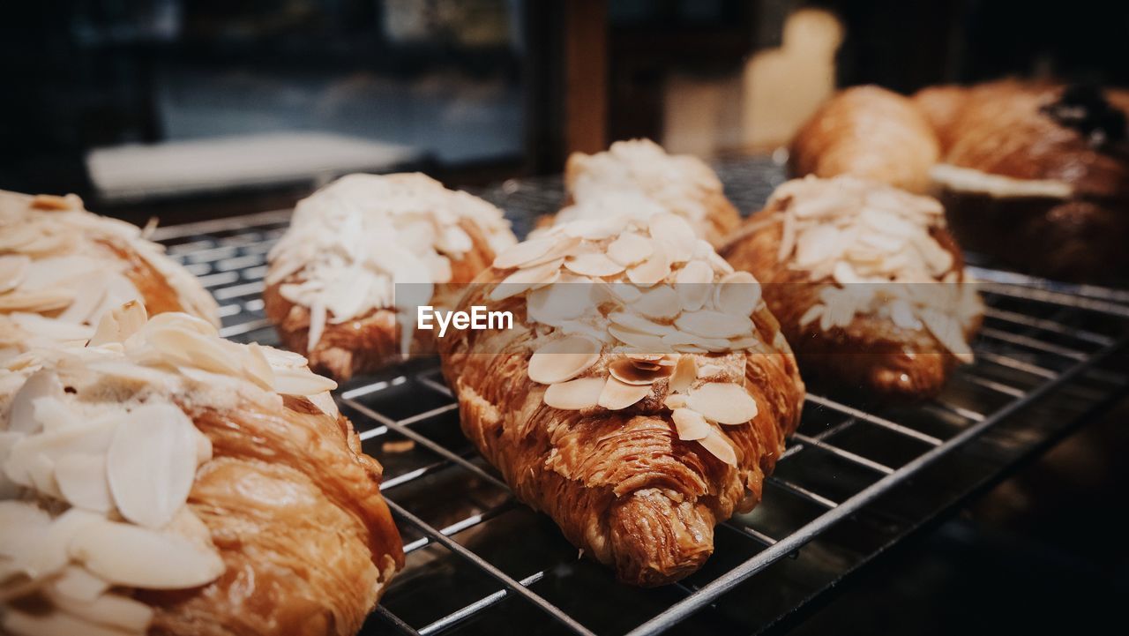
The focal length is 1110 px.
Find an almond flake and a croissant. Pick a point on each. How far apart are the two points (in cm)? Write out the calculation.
Almond flake: pixel (145, 557), depth ≈ 18.5 cm
Croissant: pixel (625, 390), depth ≈ 24.0 cm
Difference in the image plane ≈ 8.7 cm
Depth difference = 24.0 - 18.5 = 5.5 cm
Distance = sqrt(difference in the image plane^2 + depth difference^2) = sqrt(8.7^2 + 5.5^2) = 10.3 cm
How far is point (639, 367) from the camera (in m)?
0.245
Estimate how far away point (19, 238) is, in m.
0.298
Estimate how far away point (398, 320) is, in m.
0.324
